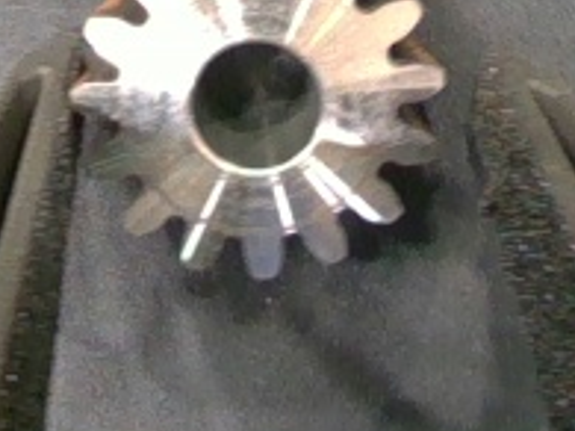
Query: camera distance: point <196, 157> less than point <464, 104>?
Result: yes
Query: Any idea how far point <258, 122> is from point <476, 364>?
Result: ~5.6 cm
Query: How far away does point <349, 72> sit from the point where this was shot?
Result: ~11.1 cm
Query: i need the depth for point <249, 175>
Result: ~11.4 cm
